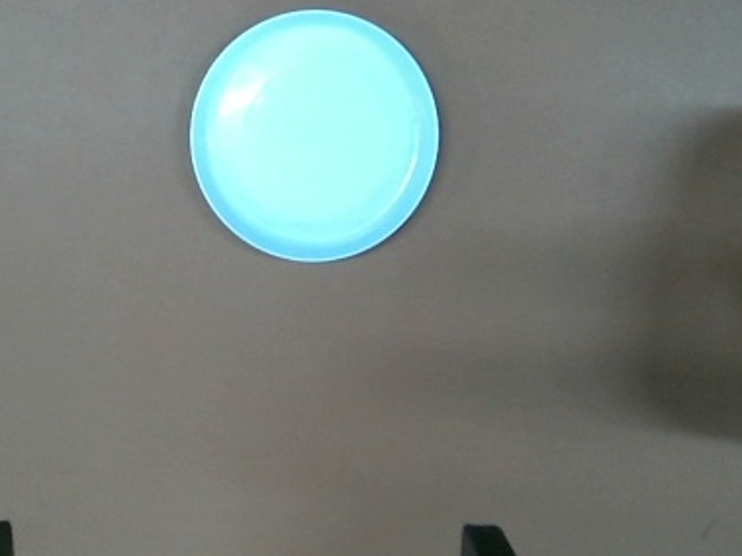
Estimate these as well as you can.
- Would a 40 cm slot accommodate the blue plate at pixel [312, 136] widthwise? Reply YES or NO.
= YES
